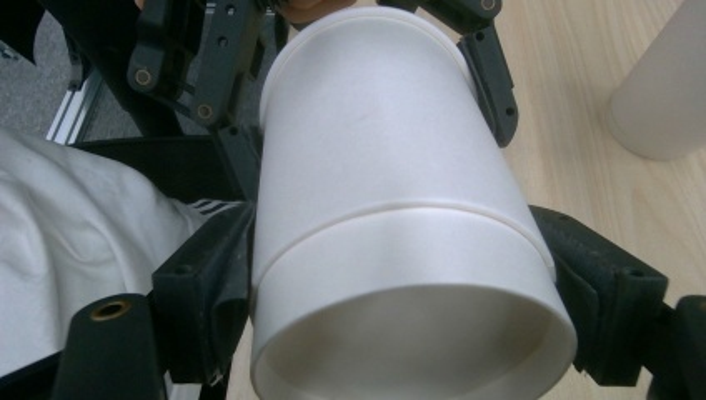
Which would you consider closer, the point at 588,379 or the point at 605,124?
the point at 588,379

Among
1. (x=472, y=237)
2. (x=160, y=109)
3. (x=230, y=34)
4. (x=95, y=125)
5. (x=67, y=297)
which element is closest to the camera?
(x=472, y=237)

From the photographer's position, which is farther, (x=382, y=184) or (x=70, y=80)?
(x=70, y=80)

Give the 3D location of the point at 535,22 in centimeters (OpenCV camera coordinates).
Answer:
(14.5, -14.1, 28.6)

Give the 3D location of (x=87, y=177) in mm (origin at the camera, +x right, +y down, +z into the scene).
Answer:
(-227, -19, 308)

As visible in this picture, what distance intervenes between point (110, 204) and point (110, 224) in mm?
28

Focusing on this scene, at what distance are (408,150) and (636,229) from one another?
0.747 ft

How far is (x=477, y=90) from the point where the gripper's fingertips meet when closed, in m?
0.067

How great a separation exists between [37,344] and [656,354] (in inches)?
11.81

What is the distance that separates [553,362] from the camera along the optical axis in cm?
7.1

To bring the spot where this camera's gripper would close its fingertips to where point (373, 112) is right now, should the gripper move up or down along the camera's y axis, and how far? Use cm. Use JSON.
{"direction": "up", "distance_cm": 2.5}

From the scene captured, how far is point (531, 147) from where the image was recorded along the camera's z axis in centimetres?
24.3

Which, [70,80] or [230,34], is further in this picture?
[70,80]

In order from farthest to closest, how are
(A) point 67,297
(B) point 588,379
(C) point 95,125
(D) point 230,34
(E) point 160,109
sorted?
(C) point 95,125
(E) point 160,109
(A) point 67,297
(B) point 588,379
(D) point 230,34

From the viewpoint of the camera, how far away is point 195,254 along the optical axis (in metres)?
0.070

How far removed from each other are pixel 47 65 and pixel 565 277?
1.281 m

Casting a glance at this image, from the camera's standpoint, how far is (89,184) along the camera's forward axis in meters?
0.305

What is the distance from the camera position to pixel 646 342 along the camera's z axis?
6.5 cm

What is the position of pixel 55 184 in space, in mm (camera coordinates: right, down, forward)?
(-231, -12, 279)

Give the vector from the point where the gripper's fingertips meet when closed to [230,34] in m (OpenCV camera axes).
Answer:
(-0.049, -0.061, 0.006)

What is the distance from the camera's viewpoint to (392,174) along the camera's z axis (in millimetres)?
64

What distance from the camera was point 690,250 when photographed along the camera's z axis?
0.712 ft

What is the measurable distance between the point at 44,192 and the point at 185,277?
0.294 meters

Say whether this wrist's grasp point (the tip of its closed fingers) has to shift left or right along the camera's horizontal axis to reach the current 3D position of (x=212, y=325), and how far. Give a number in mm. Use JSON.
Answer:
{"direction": "left", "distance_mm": 35}

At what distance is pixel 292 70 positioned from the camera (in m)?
0.097

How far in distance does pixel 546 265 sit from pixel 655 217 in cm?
22.1

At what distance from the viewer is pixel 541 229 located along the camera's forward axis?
3.23 inches
